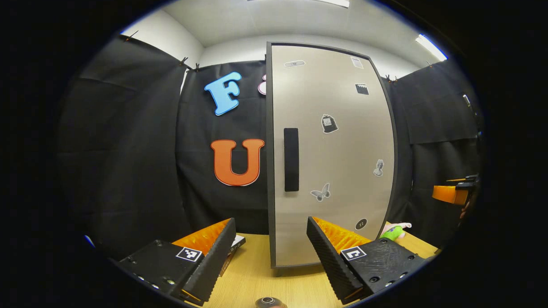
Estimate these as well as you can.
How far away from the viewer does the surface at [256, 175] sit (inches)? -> Roughly 29.8 inches.
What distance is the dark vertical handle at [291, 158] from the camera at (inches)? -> Roughly 12.0 inches.
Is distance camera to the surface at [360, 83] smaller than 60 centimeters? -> Yes.
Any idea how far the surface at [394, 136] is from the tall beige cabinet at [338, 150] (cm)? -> Roughly 21.0 centimeters.
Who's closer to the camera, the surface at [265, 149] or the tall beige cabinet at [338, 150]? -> The tall beige cabinet at [338, 150].
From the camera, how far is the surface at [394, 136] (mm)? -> Roughly 309 millimeters.
